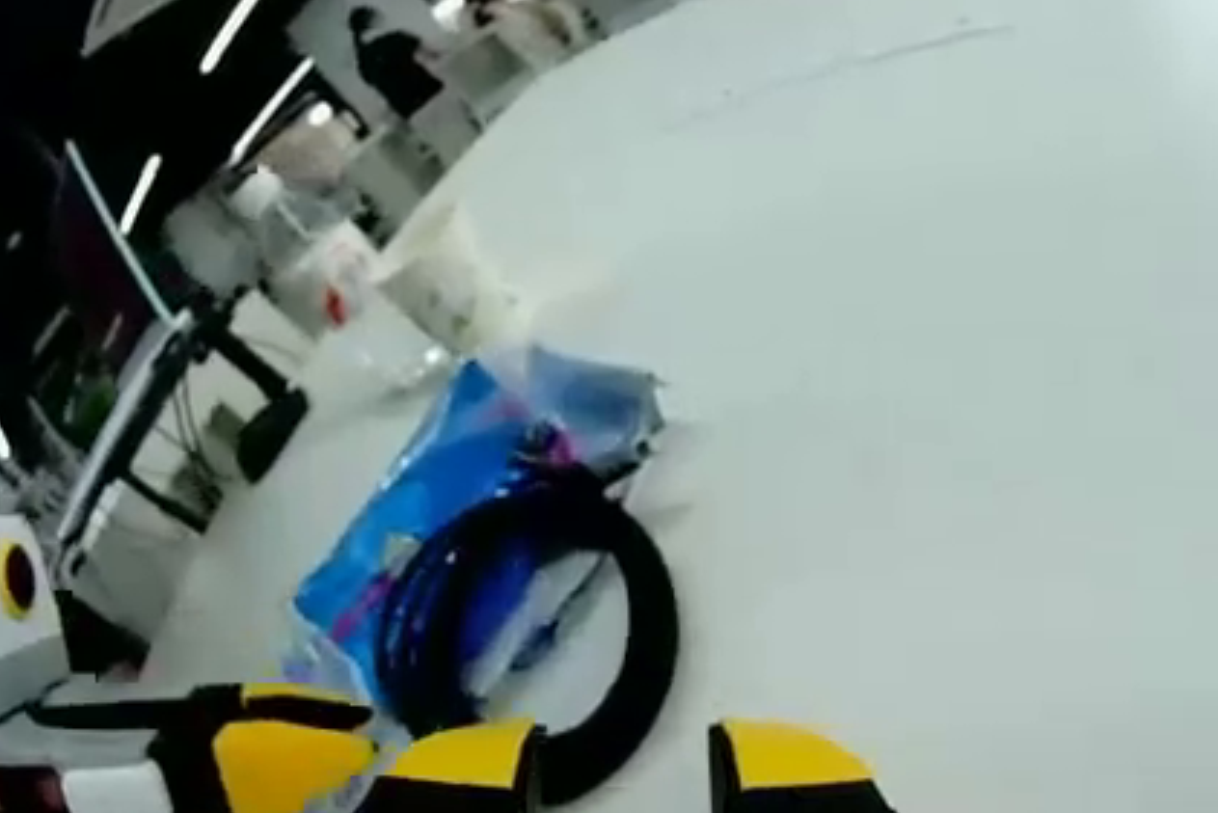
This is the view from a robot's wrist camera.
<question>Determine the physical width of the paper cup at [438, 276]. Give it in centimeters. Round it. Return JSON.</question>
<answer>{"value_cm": 5}</answer>
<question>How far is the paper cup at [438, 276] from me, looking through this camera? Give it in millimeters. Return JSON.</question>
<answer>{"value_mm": 301}</answer>
